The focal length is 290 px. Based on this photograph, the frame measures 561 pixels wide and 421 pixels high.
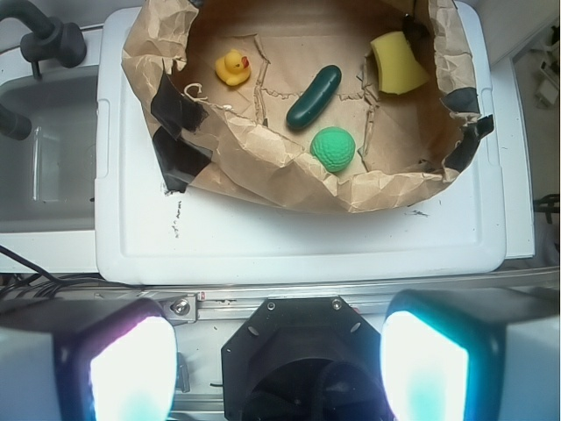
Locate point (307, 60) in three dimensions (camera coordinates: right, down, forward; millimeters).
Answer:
(42, -158, 293)

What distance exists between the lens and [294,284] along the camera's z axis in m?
0.277

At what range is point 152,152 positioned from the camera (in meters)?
0.285

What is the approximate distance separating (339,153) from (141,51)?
176 mm

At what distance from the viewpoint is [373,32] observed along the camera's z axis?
0.288 metres

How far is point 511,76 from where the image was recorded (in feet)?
0.928

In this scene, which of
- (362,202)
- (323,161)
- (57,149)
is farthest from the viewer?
(57,149)

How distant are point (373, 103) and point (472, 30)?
0.142 m

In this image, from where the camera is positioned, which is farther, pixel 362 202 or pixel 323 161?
pixel 323 161

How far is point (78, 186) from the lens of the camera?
0.321m

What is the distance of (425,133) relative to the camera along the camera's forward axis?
0.908 ft

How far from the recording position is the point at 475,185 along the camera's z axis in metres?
0.277

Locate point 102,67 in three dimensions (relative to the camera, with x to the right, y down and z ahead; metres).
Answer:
(-0.174, -0.157, 0.293)

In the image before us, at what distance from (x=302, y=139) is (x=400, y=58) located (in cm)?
11.4

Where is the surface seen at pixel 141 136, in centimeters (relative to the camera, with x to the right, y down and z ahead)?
(-12.6, -7.9, 28.7)

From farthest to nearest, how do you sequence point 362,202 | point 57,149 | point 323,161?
point 57,149 → point 323,161 → point 362,202

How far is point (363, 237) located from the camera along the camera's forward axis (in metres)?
0.276

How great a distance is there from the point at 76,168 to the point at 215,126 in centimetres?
23.4

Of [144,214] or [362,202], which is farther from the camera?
[144,214]

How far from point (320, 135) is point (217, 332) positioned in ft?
0.689

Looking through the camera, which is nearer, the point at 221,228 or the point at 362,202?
the point at 362,202

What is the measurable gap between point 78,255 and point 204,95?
0.211 metres

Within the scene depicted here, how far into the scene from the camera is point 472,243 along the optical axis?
0.897 ft
